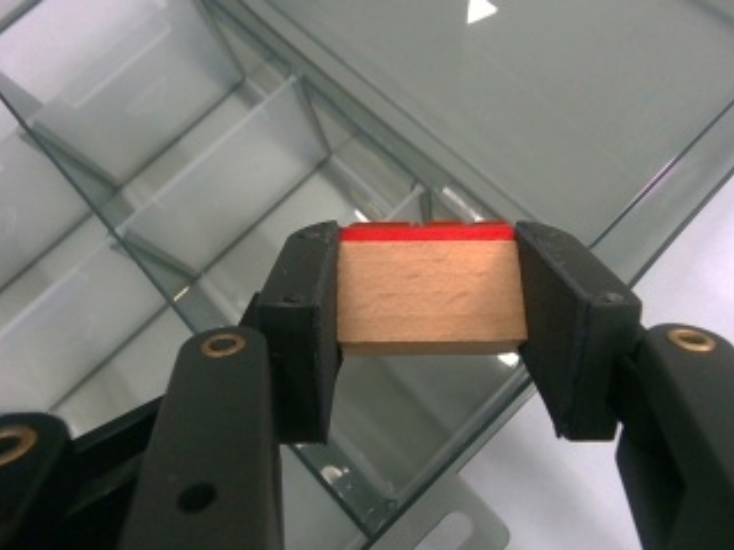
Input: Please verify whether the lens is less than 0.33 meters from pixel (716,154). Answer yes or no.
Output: Yes.
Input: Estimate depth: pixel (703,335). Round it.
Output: 0.07 meters.
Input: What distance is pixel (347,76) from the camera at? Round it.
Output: Looks like 0.18 meters.
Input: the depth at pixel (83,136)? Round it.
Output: 0.16 meters or so.
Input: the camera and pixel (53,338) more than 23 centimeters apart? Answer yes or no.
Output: No.
